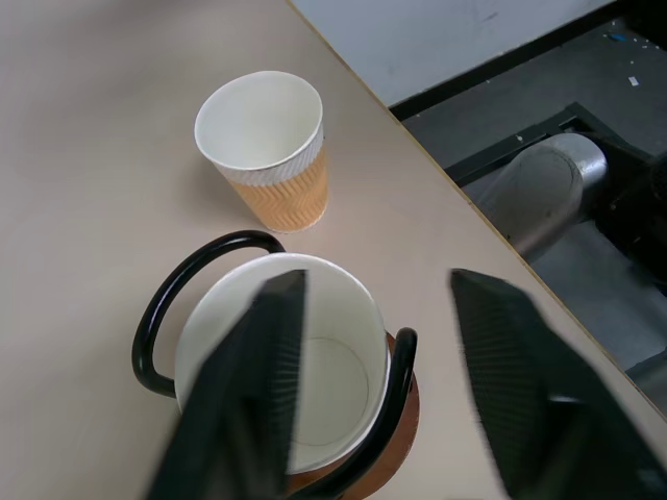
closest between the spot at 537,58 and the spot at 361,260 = the spot at 361,260
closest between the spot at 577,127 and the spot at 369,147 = the spot at 369,147
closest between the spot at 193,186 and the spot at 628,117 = the spot at 193,186
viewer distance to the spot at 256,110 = 10.1 inches
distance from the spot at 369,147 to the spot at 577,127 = 36.8 inches
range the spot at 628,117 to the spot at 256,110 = 43.7 inches
